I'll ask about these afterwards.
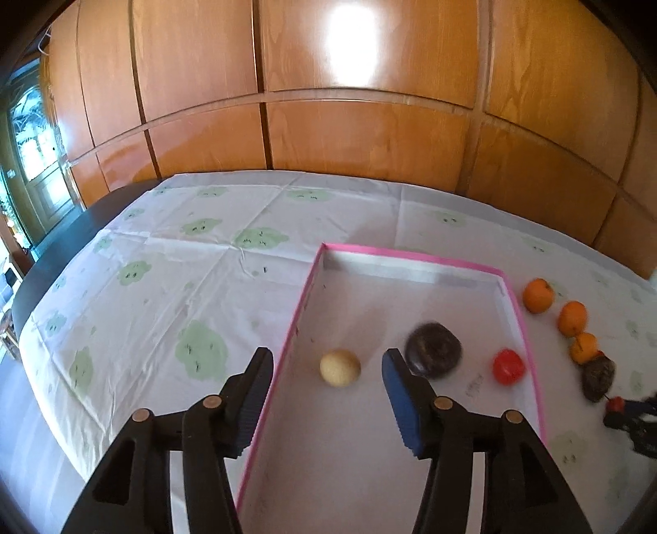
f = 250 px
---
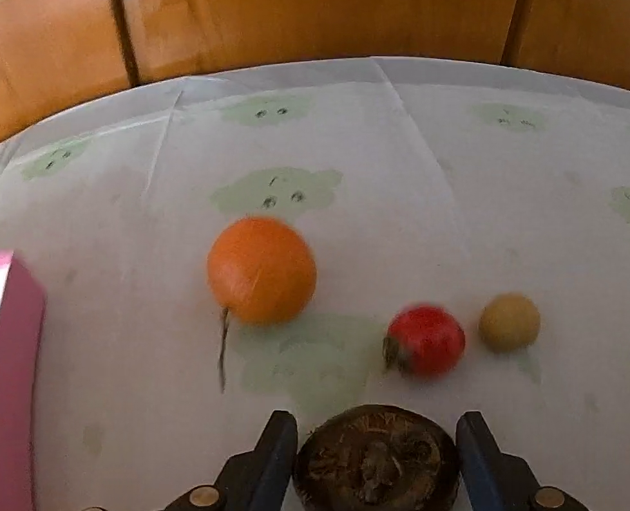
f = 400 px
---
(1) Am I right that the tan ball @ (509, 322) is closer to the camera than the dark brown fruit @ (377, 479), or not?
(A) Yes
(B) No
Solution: B
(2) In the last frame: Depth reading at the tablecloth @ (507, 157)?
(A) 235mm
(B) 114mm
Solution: A
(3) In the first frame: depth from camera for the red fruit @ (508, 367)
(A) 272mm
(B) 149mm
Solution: B
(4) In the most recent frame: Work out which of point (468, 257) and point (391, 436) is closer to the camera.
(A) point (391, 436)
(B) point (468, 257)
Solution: A
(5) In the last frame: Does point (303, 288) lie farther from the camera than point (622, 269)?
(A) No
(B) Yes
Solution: A
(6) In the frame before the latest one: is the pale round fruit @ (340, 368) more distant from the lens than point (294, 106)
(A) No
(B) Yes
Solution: A
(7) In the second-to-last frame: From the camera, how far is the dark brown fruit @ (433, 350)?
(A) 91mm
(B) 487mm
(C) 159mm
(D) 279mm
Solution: C
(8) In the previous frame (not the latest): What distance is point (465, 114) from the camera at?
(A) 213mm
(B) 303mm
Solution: B
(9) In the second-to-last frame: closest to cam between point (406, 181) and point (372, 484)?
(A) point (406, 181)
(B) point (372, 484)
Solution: B
